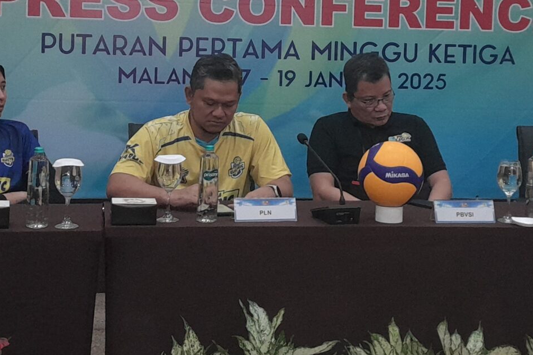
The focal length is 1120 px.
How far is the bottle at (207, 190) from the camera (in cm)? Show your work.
Endpoints: (212, 150), (206, 223)
True size ~ 22.7 cm
Apparent size = sqrt((212 - 206)**2 + (223 - 150)**2) = 73 px
Distance = focal length * true size / apparent size = 1120 * 22.7 / 73 = 348.3 cm
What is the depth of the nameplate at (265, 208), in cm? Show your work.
Endpoints: (234, 209), (297, 210)
True size ~ 19.9 cm
Apparent size = sqrt((297 - 234)**2 + (210 - 209)**2) = 63 px
Distance = focal length * true size / apparent size = 1120 * 19.9 / 63 = 353.8 cm
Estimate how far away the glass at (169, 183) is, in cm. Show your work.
Endpoints: (169, 154), (173, 222)
True size ~ 21.1 cm
Apparent size = sqrt((173 - 169)**2 + (222 - 154)**2) = 68 px
Distance = focal length * true size / apparent size = 1120 * 21.1 / 68 = 347.5 cm
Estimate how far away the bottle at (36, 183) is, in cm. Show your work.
Endpoints: (40, 147), (36, 229)
True size ~ 23.8 cm
Apparent size = sqrt((40 - 36)**2 + (229 - 147)**2) = 82 px
Distance = focal length * true size / apparent size = 1120 * 23.8 / 82 = 325.1 cm
